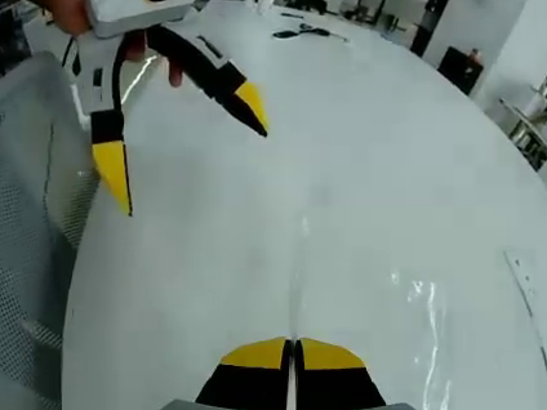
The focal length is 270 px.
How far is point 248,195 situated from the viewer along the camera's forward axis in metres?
0.295

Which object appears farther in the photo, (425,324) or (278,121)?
(278,121)

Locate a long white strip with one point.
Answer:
[534,321]

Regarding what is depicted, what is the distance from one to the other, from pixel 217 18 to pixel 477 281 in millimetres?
1066

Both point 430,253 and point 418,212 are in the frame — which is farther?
point 418,212

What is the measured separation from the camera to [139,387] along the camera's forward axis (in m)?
0.152

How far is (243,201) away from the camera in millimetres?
287

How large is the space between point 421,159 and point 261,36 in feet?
1.946

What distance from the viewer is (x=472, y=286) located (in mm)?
271

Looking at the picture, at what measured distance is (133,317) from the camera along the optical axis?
7.35 inches

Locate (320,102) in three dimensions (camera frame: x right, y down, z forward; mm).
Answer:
(86, -192, 477)

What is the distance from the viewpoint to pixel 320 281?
245 mm

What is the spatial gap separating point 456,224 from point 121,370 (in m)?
0.439

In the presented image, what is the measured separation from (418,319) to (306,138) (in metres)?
0.282

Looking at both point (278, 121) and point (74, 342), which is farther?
point (278, 121)

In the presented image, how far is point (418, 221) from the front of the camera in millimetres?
326

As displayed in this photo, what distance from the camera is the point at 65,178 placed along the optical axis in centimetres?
23.9

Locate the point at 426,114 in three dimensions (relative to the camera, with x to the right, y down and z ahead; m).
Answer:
(0.388, -0.236, 0.591)
